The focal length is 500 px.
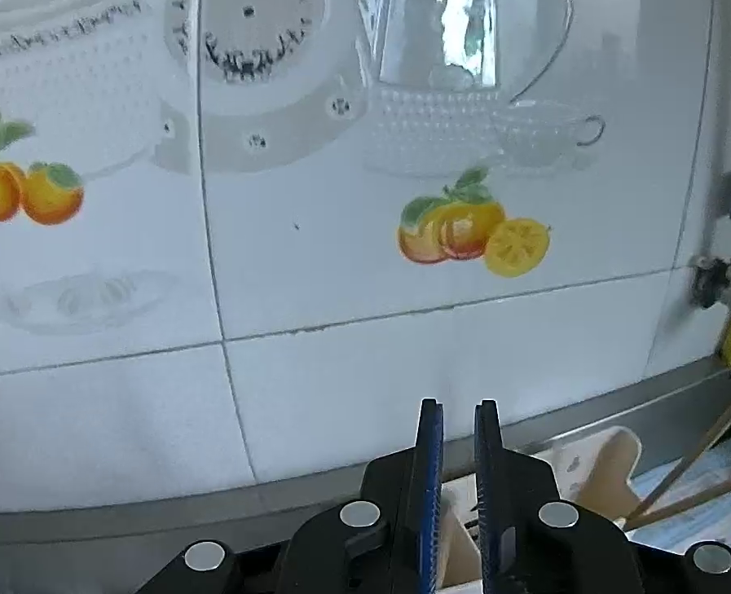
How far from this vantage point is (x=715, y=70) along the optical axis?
10.81 inches

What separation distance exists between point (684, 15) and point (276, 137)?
10.91 inches

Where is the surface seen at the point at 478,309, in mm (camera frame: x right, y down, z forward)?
(69, 8, 303)

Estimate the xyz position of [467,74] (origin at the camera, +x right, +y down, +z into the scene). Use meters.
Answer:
(0.049, -0.115, 0.237)

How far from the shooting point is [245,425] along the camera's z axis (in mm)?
291

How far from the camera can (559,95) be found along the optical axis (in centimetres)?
25.5

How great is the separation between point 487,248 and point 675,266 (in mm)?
183

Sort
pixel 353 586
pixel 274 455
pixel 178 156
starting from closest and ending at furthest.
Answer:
pixel 353 586 → pixel 178 156 → pixel 274 455

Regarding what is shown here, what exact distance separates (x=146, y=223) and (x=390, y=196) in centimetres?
12.5

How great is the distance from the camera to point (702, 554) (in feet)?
0.191

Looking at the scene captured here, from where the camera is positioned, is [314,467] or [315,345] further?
[314,467]

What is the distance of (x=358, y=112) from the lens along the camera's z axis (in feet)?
0.762

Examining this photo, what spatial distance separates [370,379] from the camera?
303 millimetres

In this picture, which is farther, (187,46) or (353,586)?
(187,46)

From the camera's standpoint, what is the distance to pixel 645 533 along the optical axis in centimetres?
36.2

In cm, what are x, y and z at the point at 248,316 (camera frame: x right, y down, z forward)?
(-6.2, 1.0, 26.2)

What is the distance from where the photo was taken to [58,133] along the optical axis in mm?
194

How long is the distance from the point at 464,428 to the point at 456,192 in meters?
0.171

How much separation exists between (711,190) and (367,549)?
0.385m

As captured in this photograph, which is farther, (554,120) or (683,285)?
(683,285)

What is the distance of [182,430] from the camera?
279 mm

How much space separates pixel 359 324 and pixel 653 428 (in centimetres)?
29.7

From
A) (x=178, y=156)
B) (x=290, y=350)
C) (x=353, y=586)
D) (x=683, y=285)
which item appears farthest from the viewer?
(x=683, y=285)
